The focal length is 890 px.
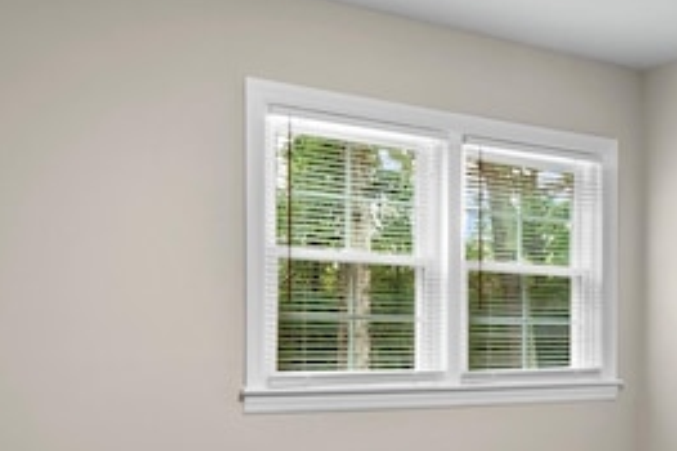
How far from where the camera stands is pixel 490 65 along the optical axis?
362 cm

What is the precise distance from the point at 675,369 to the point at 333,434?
61.5 inches

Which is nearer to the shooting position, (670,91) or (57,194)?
(57,194)

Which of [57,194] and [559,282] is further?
[559,282]

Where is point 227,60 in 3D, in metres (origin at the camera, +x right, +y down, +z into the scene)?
(-0.36, -0.53, 3.11)

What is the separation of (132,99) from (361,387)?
123 cm

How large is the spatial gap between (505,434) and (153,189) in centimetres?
165

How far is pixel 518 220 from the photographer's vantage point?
3682 mm

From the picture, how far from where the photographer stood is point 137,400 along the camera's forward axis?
2823 mm

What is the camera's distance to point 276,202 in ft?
10.4

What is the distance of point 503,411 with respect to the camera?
3.47 meters

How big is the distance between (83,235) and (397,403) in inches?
48.9

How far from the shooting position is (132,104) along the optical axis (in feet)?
9.65

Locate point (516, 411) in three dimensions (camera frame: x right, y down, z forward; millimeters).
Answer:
(717, 748, 3501)

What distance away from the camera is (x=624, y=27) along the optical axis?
11.3ft

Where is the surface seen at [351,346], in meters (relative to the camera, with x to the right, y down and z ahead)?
(0.05, 0.45, 3.26)

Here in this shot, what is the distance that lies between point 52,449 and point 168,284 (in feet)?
2.02

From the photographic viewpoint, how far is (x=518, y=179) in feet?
12.2

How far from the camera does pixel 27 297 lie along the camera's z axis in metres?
2.72

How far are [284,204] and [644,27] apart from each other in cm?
154

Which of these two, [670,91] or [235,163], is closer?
[235,163]
